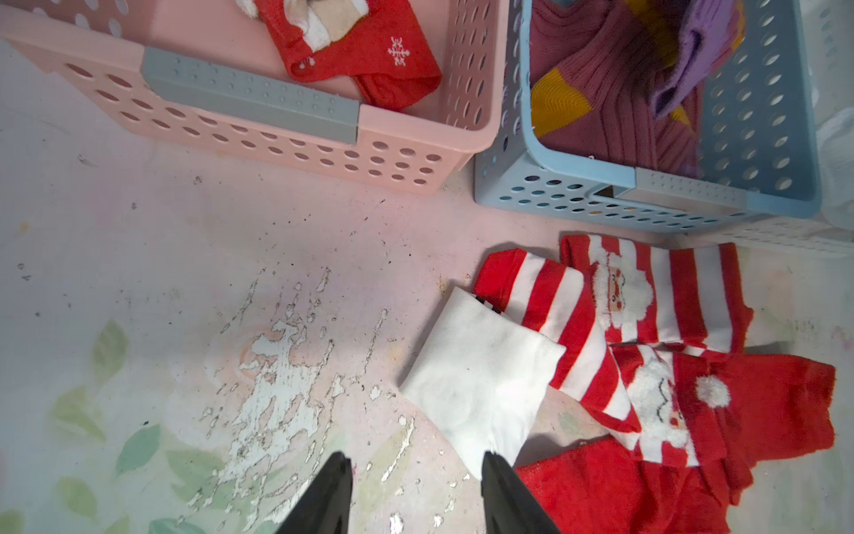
How far should the end effector advance along its axis to be level with the blue basket at column 757, row 136? Don't use digits.
eighteen centimetres
On which side, left or right, of the fingers is the blue basket at column 757, row 136?
right
In image space from the wrist cam, does the gripper go up or down toward the pink basket at column 410, row 147?
up
teleop check: sideways distance from claw to the red Santa sock at column 665, row 295? Don't use digits.
twenty centimetres right
